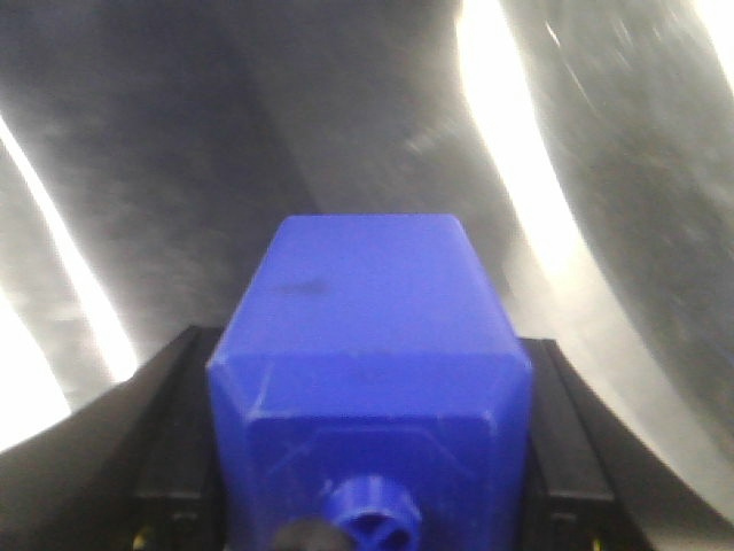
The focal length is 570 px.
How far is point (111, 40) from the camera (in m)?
0.304
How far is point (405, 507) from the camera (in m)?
0.074
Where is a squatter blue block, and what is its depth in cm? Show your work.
Location: (371, 375)
Opposite edges: (210, 382), (530, 382)
Size in the image = 530 − 210 = 320 px
True size ≈ 4.2 cm
Distance from the camera = focal length × true size ÷ size in the image = 570 × 4.2 ÷ 320 = 7.5 cm
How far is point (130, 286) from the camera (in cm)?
27.2
